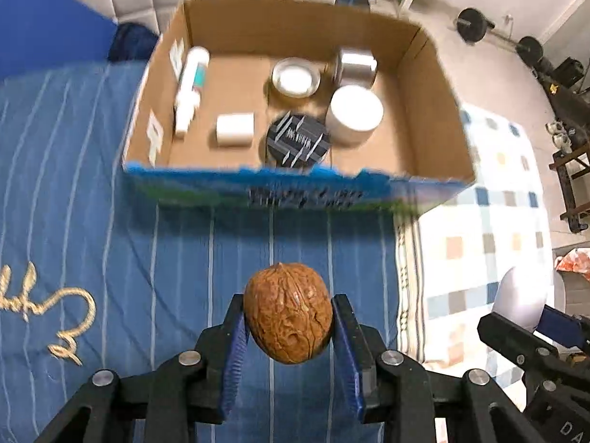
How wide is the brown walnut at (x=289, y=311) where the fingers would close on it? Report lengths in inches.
I'd say 1.3 in.
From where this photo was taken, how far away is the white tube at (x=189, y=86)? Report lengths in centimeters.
About 32.7 cm.
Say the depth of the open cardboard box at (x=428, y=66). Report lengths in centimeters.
About 30.9 cm from the camera.
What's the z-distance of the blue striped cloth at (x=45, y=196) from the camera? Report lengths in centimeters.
About 29.5 cm.
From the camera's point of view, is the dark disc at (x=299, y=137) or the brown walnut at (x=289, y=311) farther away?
the dark disc
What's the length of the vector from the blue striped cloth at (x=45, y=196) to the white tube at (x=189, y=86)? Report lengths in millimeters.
~244 mm
